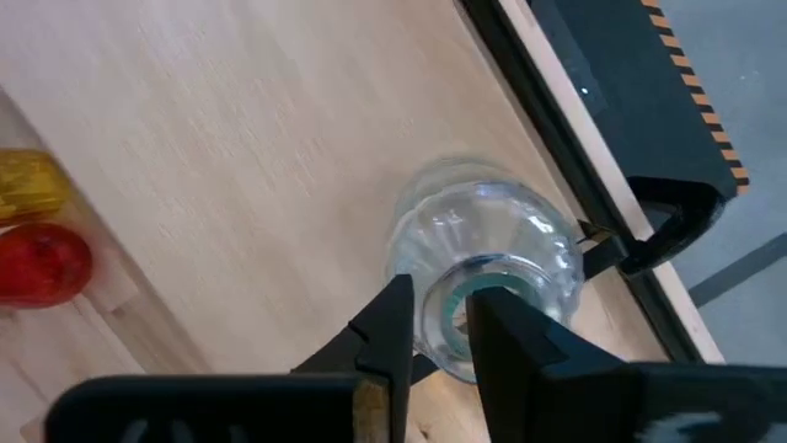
fingertips—the red blob located at (44, 252) distance?
=> About 35.4 cm
